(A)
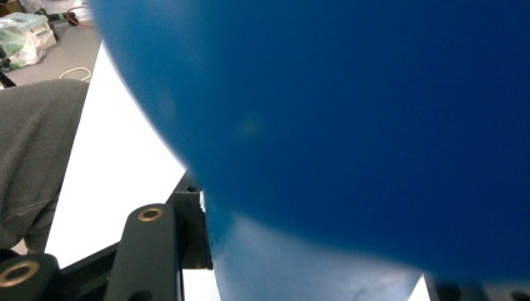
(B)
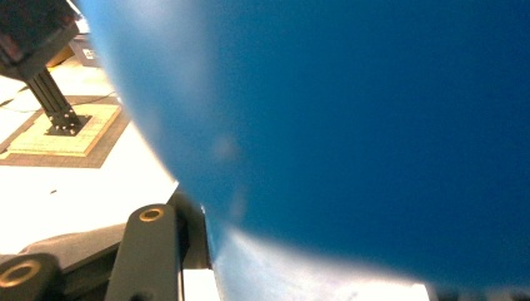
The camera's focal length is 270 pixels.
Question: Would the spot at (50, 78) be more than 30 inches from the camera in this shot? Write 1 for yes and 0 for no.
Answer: 1

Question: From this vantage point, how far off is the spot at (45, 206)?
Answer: ~44.9 inches.

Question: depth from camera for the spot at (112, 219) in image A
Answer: ~6.8 inches.

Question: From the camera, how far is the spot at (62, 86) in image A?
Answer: ~14.1 inches.

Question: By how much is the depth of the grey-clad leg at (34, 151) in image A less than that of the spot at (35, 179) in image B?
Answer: 36.5 inches.

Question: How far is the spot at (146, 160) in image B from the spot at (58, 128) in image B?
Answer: ~23.8 inches.

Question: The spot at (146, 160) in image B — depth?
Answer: ~52.0 inches.

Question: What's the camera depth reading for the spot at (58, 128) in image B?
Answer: ~58.2 inches.

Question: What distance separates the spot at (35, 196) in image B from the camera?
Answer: ~46.4 inches.

